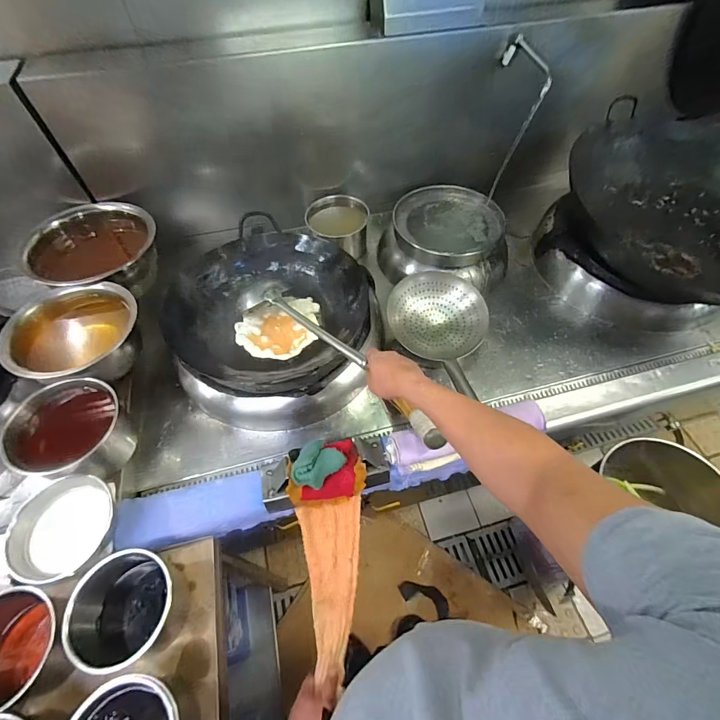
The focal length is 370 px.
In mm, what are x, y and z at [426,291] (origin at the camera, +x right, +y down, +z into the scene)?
(180, -185, 1007)

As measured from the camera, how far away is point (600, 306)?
1045mm

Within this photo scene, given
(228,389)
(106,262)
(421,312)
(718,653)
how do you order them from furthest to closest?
(106,262) > (421,312) > (228,389) > (718,653)

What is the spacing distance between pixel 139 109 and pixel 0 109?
372mm

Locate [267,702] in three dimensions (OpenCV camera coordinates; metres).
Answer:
(-0.237, 0.882, 0.961)

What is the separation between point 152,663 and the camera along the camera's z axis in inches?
23.92

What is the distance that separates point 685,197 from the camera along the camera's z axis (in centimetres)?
113.5

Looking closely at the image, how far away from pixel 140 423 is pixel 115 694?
0.51 meters

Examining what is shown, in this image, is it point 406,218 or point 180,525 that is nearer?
point 180,525

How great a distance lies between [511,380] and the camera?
0.95 metres

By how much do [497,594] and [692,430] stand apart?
1.05m

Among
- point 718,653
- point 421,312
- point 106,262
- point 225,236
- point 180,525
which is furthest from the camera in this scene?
point 225,236

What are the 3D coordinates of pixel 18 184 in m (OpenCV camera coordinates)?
(-0.999, -0.514, 1.092)

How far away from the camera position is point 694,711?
154mm

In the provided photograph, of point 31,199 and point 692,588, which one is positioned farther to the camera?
point 31,199

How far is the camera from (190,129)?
108.5 cm

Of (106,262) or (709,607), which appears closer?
(709,607)

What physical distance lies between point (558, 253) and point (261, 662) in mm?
1421

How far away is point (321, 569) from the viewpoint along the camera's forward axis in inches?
29.07

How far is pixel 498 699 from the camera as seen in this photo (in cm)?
22.3

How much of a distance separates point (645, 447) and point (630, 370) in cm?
23.2

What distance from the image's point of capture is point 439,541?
1409 mm

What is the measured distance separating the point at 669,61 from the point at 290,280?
133.8 cm
